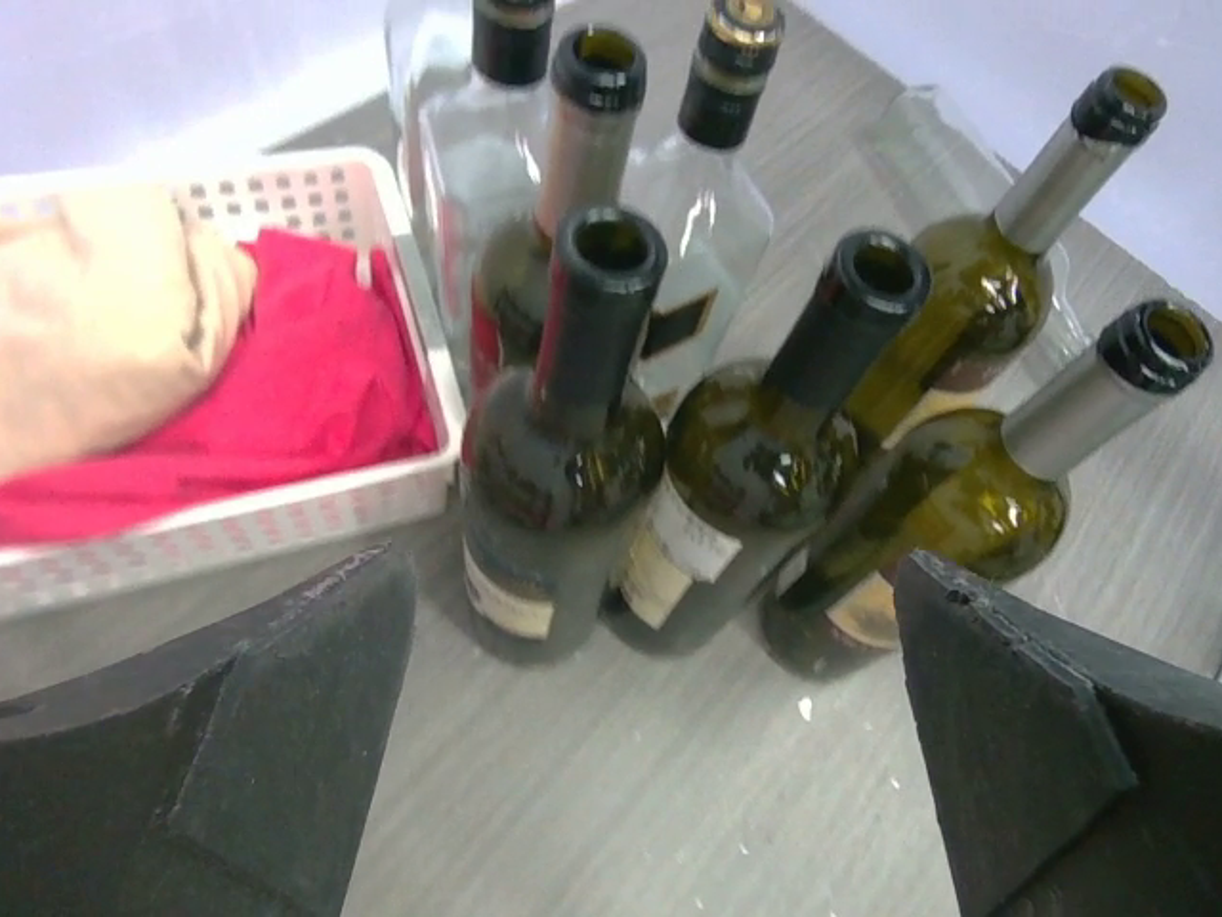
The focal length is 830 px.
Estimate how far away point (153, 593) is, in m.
0.421
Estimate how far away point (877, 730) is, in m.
0.469
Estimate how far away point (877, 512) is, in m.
0.341
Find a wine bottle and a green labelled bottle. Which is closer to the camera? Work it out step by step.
Wine bottle: at (955, 495), depth ~ 31.0 cm
Green labelled bottle: at (596, 71), depth ~ 24.0 cm
Compare the depths: 24.0 < 31.0
Closer: green labelled bottle
